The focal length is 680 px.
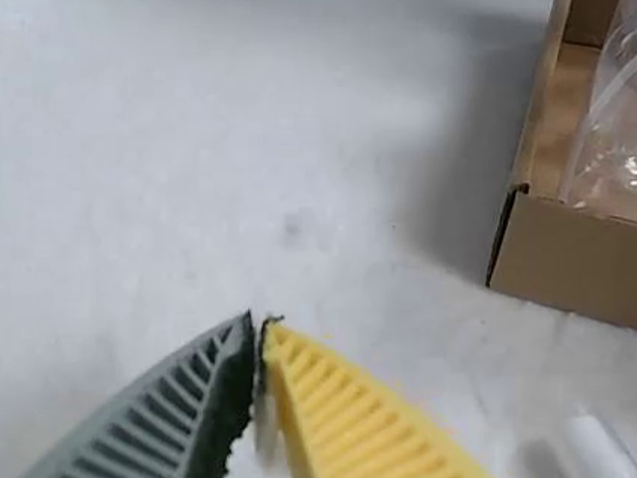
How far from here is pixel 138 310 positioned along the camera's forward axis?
22.6 centimetres

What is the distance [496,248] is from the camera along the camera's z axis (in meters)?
0.219

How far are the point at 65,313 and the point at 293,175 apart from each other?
0.320 ft

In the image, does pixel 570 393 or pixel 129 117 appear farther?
pixel 129 117

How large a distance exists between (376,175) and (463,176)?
3.4 centimetres

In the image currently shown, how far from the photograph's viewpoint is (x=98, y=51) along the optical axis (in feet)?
1.043

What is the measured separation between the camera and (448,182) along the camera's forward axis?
0.859 feet

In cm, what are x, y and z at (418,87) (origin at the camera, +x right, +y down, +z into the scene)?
(4.4, -6.7, 29.8)

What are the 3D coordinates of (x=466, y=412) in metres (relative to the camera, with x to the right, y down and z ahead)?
(0.043, 0.050, 0.203)

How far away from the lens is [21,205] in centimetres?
25.6

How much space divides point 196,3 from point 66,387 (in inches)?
8.47

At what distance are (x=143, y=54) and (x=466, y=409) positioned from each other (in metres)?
0.218

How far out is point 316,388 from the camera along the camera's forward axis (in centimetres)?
11.2

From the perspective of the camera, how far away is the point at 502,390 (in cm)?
20.7

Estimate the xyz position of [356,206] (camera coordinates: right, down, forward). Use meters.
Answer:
(0.014, -0.012, 0.254)

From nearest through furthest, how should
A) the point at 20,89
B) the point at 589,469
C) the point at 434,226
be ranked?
the point at 589,469 < the point at 434,226 < the point at 20,89

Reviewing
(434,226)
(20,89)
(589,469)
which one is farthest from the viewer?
(20,89)

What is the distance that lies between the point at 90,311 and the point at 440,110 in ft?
0.535

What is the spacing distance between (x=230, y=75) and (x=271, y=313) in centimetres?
13.0

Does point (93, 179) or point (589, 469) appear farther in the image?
point (93, 179)

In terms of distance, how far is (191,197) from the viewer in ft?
0.845

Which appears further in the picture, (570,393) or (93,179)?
(93,179)

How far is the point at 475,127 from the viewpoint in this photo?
28.1 cm
